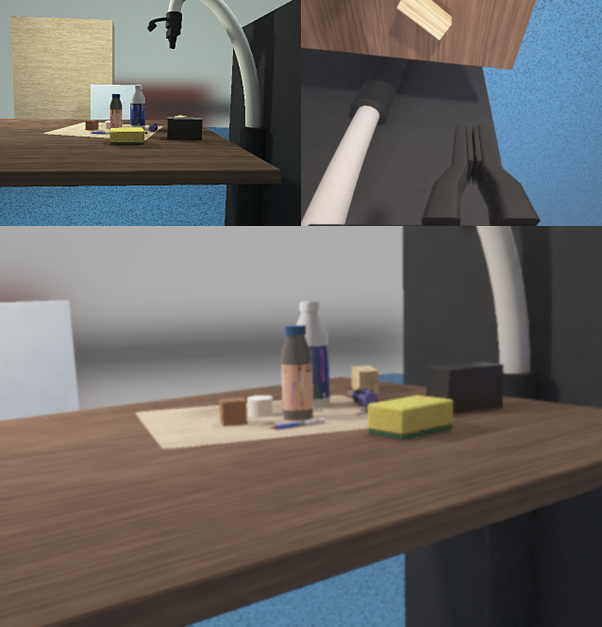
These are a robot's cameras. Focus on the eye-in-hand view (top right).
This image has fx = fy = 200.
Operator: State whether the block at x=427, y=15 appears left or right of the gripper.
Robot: left
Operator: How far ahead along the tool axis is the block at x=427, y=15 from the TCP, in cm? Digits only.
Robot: 29
